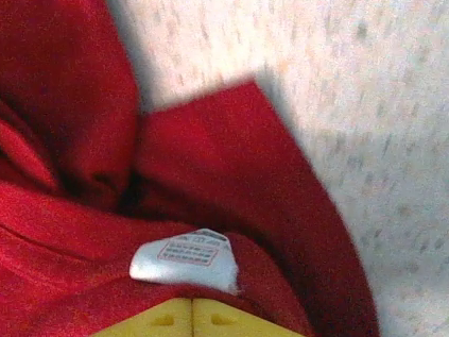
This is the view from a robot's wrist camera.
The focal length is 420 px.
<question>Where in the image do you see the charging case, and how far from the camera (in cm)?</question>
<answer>I can't spot any charging case.</answer>
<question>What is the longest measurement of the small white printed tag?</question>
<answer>2.7cm.</answer>
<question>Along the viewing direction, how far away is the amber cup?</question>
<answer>I'd need a view that shows the amber cup, and this one doesn't.</answer>
